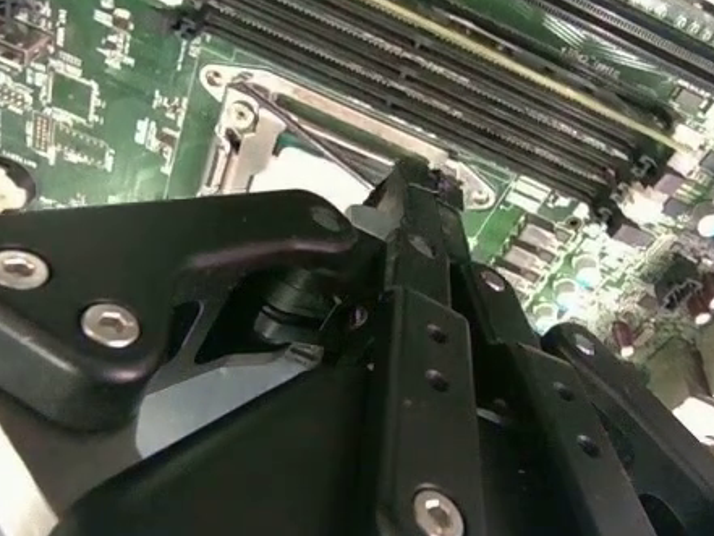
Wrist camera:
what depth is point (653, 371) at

241 mm

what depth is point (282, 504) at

66 mm

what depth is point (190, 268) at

86 mm

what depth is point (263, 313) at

108 mm

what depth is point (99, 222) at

84 mm

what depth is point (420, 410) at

76 mm

